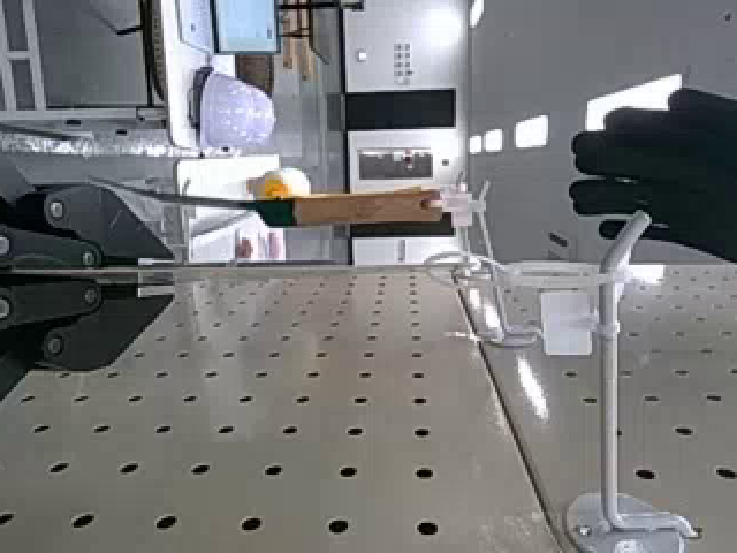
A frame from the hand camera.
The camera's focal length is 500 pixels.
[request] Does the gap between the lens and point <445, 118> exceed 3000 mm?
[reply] yep
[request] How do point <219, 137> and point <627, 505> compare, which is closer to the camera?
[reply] point <627, 505>
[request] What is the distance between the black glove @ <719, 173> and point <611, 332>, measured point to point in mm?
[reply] 189
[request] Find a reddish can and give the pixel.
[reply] not found
